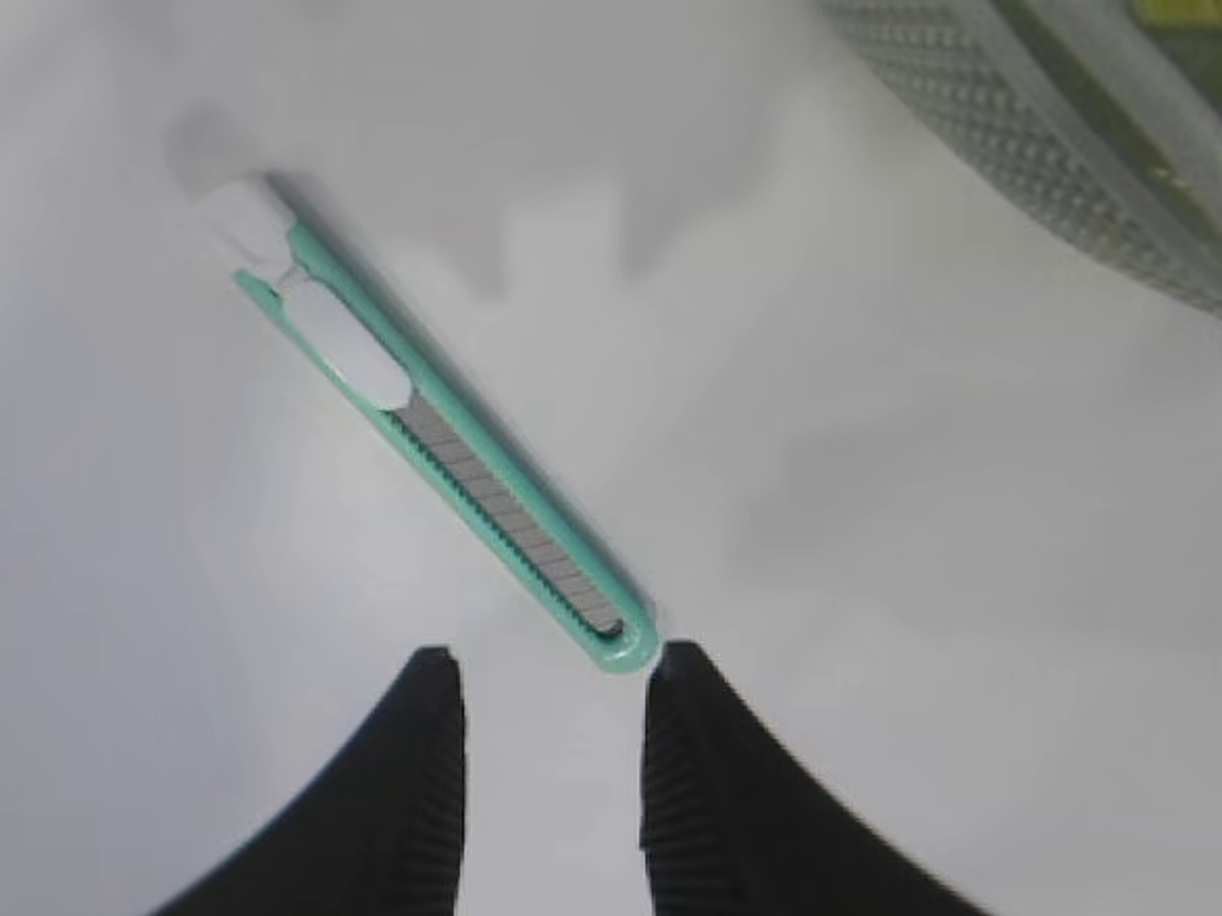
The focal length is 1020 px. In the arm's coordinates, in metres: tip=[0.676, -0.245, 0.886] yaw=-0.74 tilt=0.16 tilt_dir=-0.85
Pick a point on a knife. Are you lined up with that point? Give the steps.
Knife: pixel (442, 446)
Spot straight below the gripper: (475, 410)
Offset right in the picture ≈ -0.007 m
Offset up in the picture ≈ -0.007 m
Picture right, in the arm's axes = (cos(yaw), sin(yaw)) = (cos(-0.74), sin(-0.74)) = (0.738, -0.674)
Picture up, in the arm's axes = (-sin(yaw), cos(yaw)) = (0.674, 0.738)
Move = offset right · picture right + offset up · picture up = -0.007 · (0.738, -0.674) + (-0.007) · (0.674, 0.738) = (-0.010, 0.000) m
Goal = tip + move = (0.676, -0.245) + (-0.010, 0.000) = (0.666, -0.245) m
Distance to move = √((-0.010)² + 0.000²) = 0.010 m
Lined up (within 0.02 m)? 0.010 < 0.02, so yes
